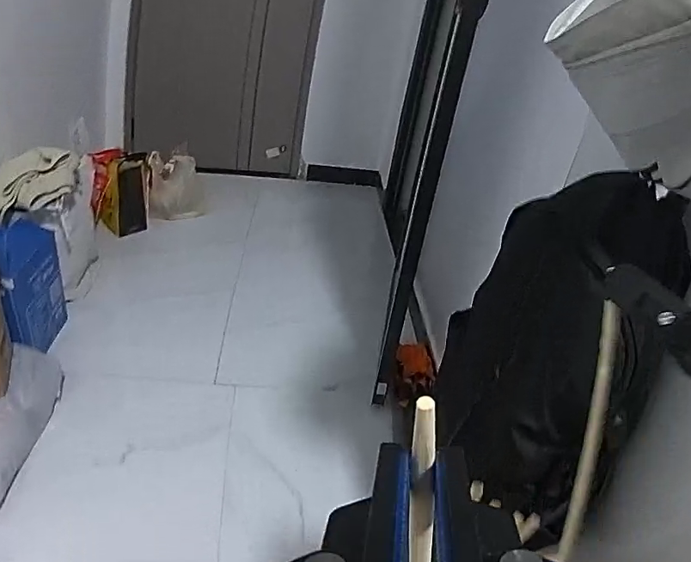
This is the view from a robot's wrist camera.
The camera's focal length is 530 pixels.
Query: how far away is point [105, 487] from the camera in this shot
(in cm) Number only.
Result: 91.2
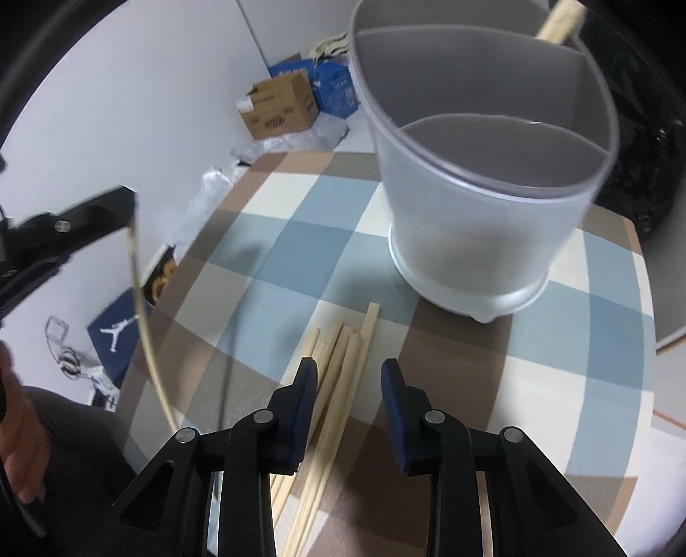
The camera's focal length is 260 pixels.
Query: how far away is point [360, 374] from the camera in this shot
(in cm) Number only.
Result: 15.0
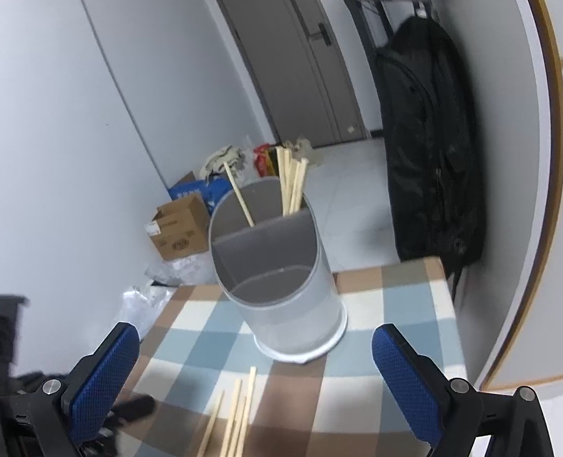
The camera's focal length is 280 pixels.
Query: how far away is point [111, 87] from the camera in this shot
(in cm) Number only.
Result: 107.6
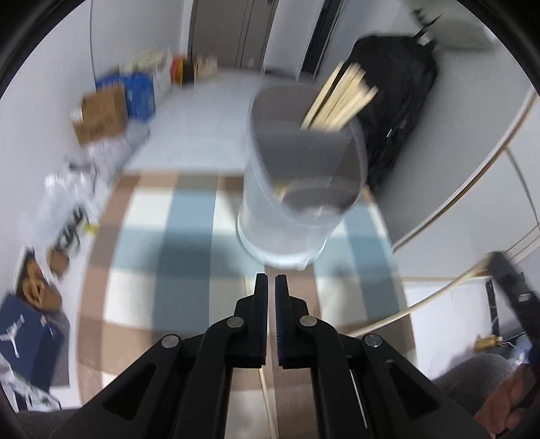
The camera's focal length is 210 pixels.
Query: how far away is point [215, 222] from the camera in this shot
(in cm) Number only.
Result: 28.2
